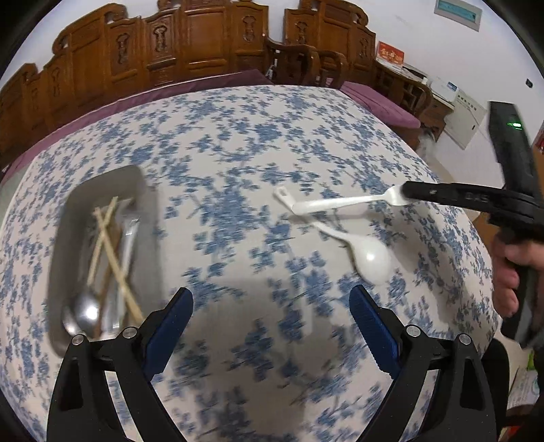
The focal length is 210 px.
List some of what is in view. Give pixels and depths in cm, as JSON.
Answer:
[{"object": "white plastic fork", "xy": [343, 203], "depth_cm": 20.8}, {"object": "blue-floral tablecloth", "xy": [238, 143], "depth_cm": 32.1}]

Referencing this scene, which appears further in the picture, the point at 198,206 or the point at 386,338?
the point at 198,206

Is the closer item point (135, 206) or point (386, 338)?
point (386, 338)

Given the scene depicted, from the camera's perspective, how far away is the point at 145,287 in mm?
179

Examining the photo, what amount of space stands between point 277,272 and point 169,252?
117mm

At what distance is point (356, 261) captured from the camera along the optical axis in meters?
0.21

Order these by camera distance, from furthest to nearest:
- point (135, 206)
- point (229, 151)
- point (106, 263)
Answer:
point (229, 151) → point (135, 206) → point (106, 263)

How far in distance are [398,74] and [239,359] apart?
157.7 cm

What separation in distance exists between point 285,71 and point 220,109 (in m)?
0.58

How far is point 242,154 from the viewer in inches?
12.01

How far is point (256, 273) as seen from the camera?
20.4 centimetres

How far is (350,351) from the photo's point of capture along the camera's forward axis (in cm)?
16.7

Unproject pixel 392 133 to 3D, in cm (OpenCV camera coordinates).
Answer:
(31.9, -25.8, 43.9)

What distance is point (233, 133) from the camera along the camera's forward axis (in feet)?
1.11

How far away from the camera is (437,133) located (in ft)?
3.80

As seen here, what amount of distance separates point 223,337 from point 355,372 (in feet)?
0.43

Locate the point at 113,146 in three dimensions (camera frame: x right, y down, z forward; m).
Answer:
(-0.317, -0.170, 0.305)

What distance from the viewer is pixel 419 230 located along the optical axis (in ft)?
0.86
